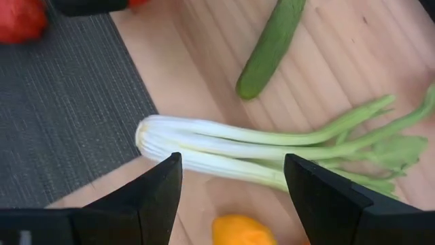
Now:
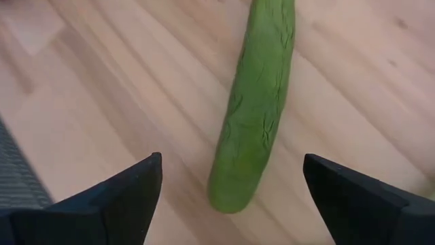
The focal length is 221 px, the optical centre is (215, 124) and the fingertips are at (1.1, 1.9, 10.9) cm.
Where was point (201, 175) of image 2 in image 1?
[232, 81]
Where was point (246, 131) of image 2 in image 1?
[264, 56]
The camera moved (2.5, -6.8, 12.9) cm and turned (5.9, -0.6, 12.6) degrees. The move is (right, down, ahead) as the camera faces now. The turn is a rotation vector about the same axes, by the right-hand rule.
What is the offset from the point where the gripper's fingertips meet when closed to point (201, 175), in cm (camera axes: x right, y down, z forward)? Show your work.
In image 1: (232, 81)
Lens distortion: small
With the camera's turn undone = (232, 81) rotated by (-5.9, 0.6, -12.6) degrees = (227, 101)
Parallax in y = 101 − 175 = -74 px
Pixels from centre = 101 − 124 = -23 px
Depth = (focal length × move down − pixels from centre × move ahead) / parallax = (221 × (-6.8) − (-23) × 12.9) / (-74) = (-1502.8 − (-296.7)) / (-74) = -1206.1 / (-74) = 16.3 cm
Right of the camera = (x − centre x) × depth / focal length = (201 − 215) × 16.3 / 221 = -1.0 cm
Down from the camera = (y − centre y) × depth / focal length = (175 − 124) × 16.3 / 221 = 3.8 cm
From the fingertips = (right, down, depth) − fingertips = (-1.0, 3.8, 16.3) − (1.1, 1.9, 10.9) = (-2.1, 1.9, 5.4) cm
Between the fingers? no
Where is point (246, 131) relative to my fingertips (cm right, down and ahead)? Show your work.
In image 1: (264, 56)
Lens distortion: small
With the camera's turn undone = (264, 56) rotated by (-5.9, 0.6, -12.6) degrees = (252, 71)
Parallax in y = 71 − 131 = -60 px
Pixels from centre = 71 − 124 = -53 px
Depth = (focal length × move down − pixels from centre × move ahead) / parallax = (221 × (-6.8) − (-53) × 12.9) / (-60) = (-1502.8 − (-683.7)) / (-60) = -819.1 / (-60) = 13.7 cm
Right of the camera = (x − centre x) × depth / focal length = (246 − 215) × 13.7 / 221 = 1.9 cm
Down from the camera = (y − centre y) × depth / focal length = (131 − 124) × 13.7 / 221 = 0.4 cm
From the fingertips = (right, down, depth) − fingertips = (1.9, 0.4, 13.7) − (1.1, 1.9, 10.9) = (0.8, -1.5, 2.8) cm
Between the fingers? no
